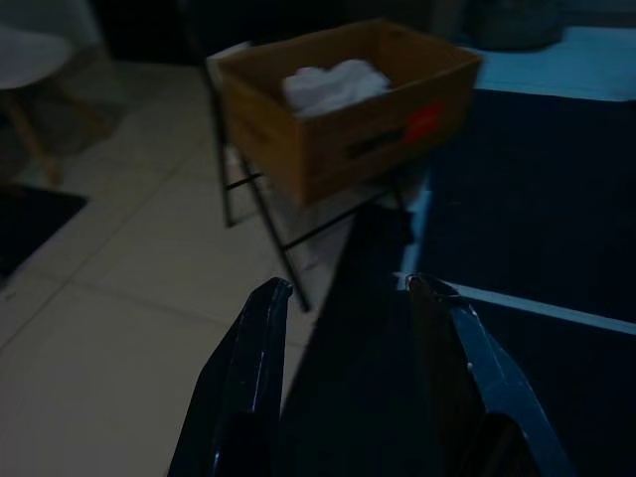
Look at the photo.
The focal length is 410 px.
Give the depth of the point at <70, 284> relative to the camera.
A) 56.5 cm B) 113.7 cm
B
camera to the point at <217, 68> distance pls
A) 117.6 cm B) 82.1 cm C) 168.3 cm
B
Work out how far the point at <463, 336> is from the camera's viewpoint.
A) 13.7 cm B) 2.3 cm C) 4.1 cm D) 7.5 cm
D
